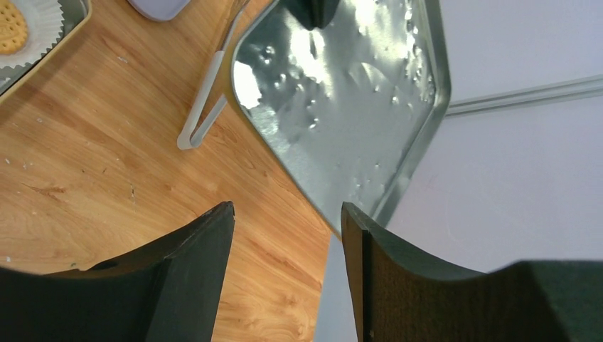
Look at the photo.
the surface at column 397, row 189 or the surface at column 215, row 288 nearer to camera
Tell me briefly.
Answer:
The surface at column 215, row 288, I think.
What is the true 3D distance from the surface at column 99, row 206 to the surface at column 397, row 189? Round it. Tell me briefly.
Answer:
Somewhere around 27 cm.
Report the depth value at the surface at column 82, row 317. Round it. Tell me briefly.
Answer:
Approximately 5 cm.
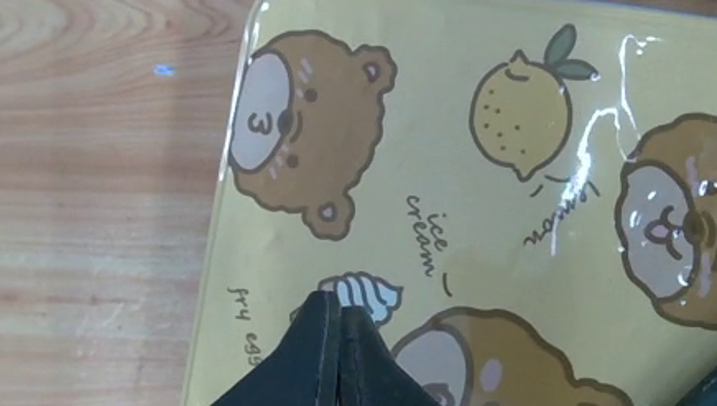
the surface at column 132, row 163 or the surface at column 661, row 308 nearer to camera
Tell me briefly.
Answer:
The surface at column 661, row 308, I think.
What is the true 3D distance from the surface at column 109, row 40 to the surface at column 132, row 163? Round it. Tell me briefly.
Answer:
Somewhere around 6 cm.
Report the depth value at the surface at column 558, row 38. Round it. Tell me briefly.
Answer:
Approximately 20 cm.
